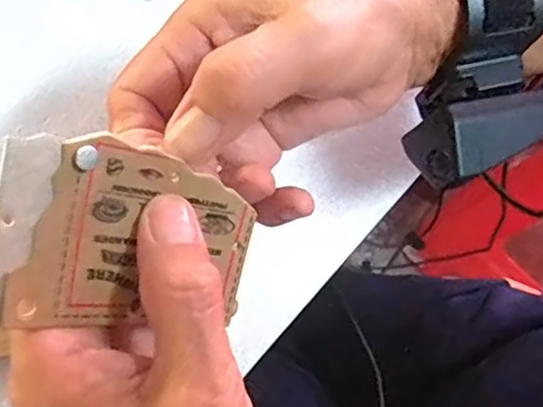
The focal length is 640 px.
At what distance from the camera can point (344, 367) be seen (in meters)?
0.431

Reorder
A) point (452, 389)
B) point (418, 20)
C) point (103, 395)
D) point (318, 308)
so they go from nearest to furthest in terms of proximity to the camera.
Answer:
point (103, 395), point (418, 20), point (452, 389), point (318, 308)

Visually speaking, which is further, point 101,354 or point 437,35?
point 437,35

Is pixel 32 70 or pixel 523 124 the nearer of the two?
pixel 523 124

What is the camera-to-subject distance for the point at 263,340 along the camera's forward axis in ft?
0.940

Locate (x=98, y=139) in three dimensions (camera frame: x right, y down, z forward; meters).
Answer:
(-0.049, -0.018, 0.179)

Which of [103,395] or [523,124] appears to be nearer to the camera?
[103,395]

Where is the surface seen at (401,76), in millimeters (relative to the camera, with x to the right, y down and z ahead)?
(51, -50, 250)

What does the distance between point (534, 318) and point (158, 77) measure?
31.4 cm

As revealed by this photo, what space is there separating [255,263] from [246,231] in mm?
91

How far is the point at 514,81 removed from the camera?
26.4 cm

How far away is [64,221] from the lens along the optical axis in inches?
6.99

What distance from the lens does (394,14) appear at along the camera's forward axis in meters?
0.223

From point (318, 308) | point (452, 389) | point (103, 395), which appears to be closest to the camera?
point (103, 395)

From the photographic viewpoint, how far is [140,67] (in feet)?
0.709

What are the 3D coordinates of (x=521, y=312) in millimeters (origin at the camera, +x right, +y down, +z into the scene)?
(166, 72, 429)

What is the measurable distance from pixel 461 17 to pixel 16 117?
0.211 meters

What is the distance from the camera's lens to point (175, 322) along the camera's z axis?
17.3 cm

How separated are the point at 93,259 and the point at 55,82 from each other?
165 millimetres

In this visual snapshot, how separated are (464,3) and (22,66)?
213 millimetres

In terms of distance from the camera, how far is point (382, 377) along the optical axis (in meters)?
0.414

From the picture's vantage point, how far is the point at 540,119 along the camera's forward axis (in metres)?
0.268

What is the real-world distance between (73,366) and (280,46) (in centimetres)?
10.9
